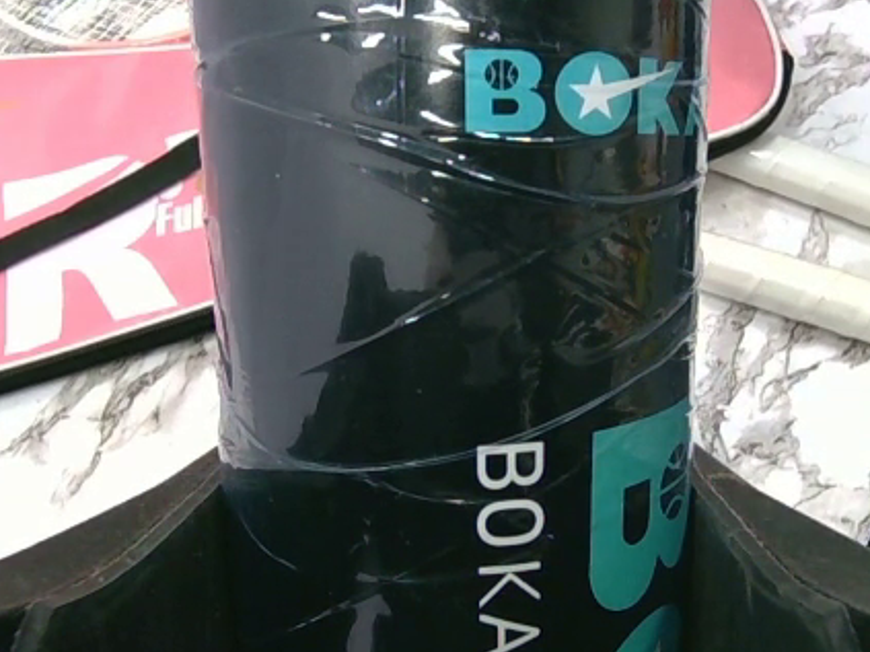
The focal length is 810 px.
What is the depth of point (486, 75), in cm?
7.6
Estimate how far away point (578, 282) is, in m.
0.083
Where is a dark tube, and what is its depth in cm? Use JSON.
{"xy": [449, 31], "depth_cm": 7.4}
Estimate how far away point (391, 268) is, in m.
0.080
